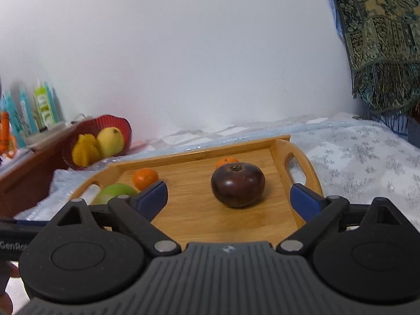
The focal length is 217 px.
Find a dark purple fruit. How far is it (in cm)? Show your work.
Position in the image: (238, 185)
Endpoints: (210, 182), (265, 187)
Apparent size = sqrt((265 - 210)^2 + (187 - 182)^2) = 55 px
Actual size: about 6.5 cm
Distance = focal length * actual size / apparent size = 217 * 6.5 / 55 = 25.6 cm
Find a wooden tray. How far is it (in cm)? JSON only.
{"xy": [301, 159], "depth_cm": 27.1}
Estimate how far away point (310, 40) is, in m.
0.608
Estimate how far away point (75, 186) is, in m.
0.392
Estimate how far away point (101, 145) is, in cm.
46.2
